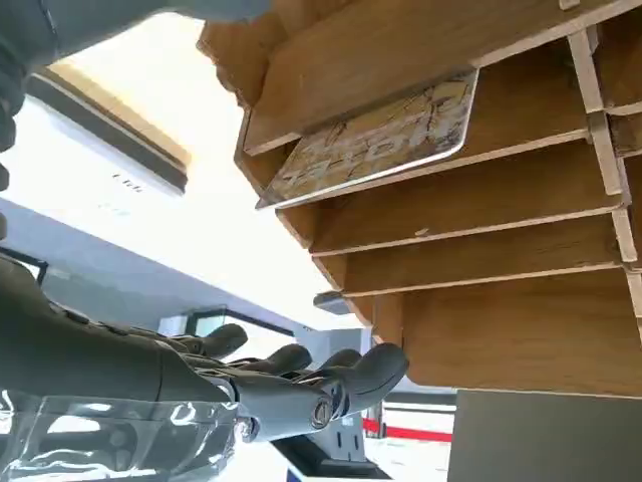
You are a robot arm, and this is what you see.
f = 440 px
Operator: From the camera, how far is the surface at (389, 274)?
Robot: Depth: 176 millimeters.
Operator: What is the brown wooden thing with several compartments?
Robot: It is a wooden shelf unit with open slots.
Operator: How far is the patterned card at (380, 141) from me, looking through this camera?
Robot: The depth is 102 millimeters.
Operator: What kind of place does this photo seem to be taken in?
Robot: It seems to be a brightly lit indoor room.
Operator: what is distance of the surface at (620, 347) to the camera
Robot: Close to 165 millimeters.
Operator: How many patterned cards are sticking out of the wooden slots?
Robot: One
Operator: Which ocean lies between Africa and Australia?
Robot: The Indian Ocean lies between Africa and Australia.
